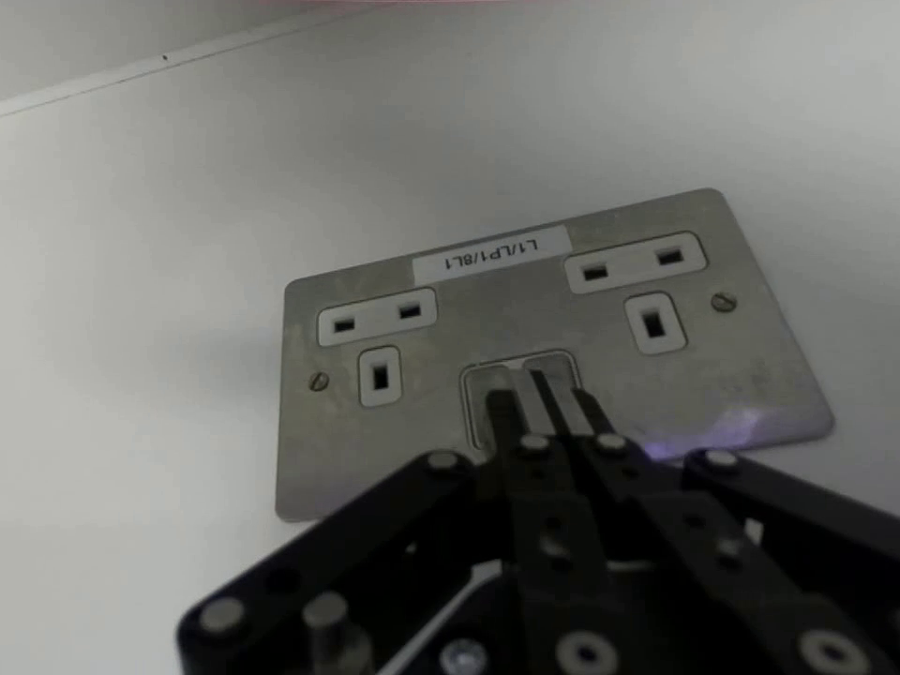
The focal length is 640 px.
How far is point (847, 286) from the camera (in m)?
0.175
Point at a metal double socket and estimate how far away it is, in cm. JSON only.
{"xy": [495, 323], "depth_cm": 19.4}
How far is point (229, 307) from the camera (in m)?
0.226
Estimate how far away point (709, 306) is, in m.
0.180
